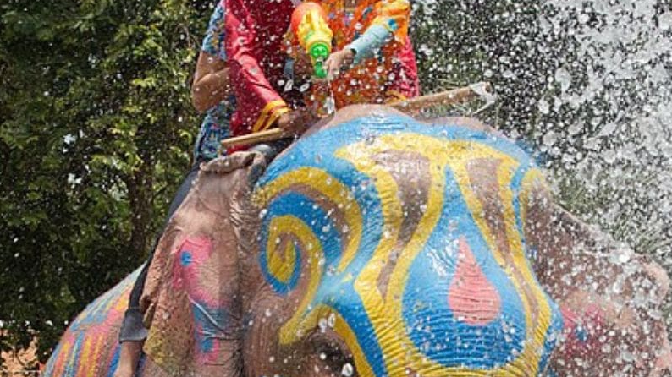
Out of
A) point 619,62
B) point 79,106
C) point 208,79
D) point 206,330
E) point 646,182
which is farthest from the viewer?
point 79,106

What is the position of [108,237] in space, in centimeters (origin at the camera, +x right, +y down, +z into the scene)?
(-231, 49, 1861)

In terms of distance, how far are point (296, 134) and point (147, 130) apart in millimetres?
11521

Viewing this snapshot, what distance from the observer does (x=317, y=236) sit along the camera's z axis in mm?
5800

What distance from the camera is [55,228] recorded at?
60.1ft

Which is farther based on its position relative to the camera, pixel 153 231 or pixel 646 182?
pixel 153 231

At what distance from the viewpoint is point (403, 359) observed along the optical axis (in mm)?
5229

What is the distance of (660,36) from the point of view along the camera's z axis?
12987 millimetres

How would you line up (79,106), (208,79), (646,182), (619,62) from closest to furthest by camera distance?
(208,79), (646,182), (619,62), (79,106)

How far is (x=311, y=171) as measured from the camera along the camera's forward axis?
5879 mm

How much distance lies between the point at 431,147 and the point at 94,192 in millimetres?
12466

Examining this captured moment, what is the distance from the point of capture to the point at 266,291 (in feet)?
19.5

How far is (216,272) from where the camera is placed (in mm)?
6080

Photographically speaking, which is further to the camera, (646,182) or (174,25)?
(174,25)

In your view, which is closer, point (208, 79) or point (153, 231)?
point (208, 79)

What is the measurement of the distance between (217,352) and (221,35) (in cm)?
166

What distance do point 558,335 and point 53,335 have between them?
44.9 ft

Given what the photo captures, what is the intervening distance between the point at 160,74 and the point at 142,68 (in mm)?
397

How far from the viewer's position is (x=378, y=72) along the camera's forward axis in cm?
655

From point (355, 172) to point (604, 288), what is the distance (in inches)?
39.3

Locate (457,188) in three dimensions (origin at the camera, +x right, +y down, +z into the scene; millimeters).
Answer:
(376, -1, 5681)

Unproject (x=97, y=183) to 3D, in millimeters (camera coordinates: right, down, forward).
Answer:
(-2347, -53, 18084)

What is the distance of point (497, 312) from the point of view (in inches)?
209
